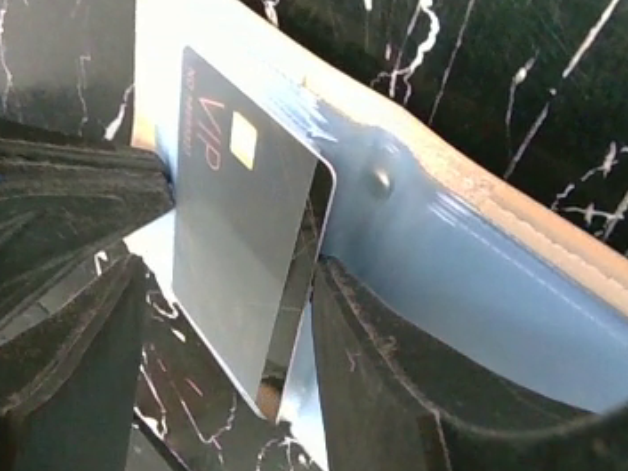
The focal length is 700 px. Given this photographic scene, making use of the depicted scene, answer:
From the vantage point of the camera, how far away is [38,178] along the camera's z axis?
15.8 centimetres

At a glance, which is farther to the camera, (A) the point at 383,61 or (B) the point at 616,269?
(A) the point at 383,61

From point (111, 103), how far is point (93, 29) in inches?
0.90

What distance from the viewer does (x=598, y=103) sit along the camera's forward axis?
11.1 cm

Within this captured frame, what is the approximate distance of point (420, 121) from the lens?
131mm

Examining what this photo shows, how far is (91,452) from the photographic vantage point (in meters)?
0.10

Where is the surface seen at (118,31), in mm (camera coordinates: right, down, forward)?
(-55, -58, 190)

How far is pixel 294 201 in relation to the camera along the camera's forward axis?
0.15 m

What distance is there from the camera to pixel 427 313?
0.14 metres

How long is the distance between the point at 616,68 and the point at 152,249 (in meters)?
0.14

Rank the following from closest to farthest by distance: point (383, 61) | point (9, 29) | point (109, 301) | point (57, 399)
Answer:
point (57, 399)
point (109, 301)
point (383, 61)
point (9, 29)

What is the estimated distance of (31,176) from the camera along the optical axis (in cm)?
15.7

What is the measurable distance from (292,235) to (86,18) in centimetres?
10.0

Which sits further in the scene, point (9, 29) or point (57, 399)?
point (9, 29)

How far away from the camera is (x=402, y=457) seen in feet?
0.24

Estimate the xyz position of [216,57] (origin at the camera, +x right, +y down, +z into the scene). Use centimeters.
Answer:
(-2.2, -3.9, 15.1)

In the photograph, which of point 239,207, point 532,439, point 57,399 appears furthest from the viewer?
point 239,207

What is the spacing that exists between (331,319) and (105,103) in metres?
0.12

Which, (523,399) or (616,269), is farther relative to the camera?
(616,269)

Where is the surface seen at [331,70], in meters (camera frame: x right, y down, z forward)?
(0.003, -0.032, 0.135)

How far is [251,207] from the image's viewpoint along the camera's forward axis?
16.1cm
